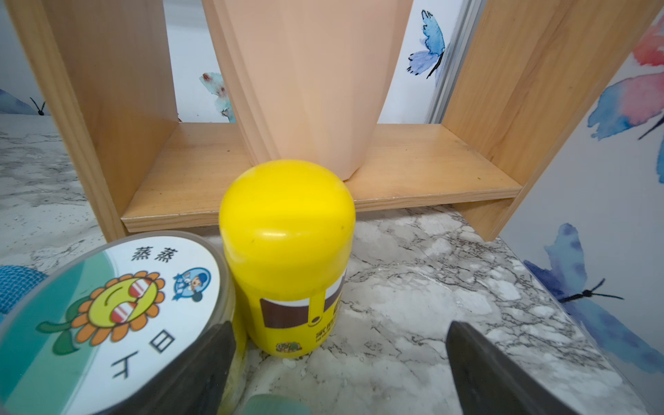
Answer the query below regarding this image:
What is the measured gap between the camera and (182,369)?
6.9cm

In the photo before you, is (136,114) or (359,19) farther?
(136,114)

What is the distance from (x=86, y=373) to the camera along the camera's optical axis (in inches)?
3.24

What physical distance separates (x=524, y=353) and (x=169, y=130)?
37.5cm

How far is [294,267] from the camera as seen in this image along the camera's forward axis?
107 mm

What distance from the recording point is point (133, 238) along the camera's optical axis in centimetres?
12.7

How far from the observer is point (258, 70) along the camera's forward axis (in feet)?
0.425

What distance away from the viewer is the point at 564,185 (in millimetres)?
277

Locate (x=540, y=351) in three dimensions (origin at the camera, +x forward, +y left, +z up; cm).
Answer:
(19.3, -17.2, -11.3)

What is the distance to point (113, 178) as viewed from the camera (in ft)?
0.473

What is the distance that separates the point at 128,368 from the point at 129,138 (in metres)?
0.140

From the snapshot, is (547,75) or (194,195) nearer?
(194,195)

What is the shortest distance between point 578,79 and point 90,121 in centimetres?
33.3

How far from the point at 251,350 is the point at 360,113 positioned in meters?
0.177

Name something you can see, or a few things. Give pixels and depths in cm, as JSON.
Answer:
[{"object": "sunflower lid", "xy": [107, 306], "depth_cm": 10.0}, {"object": "yellow bottle", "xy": [287, 251], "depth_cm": 10.5}]

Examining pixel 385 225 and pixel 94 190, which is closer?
pixel 94 190

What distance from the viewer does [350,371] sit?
168 mm

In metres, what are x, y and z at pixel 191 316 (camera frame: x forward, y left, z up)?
(0.100, 0.061, -0.044)
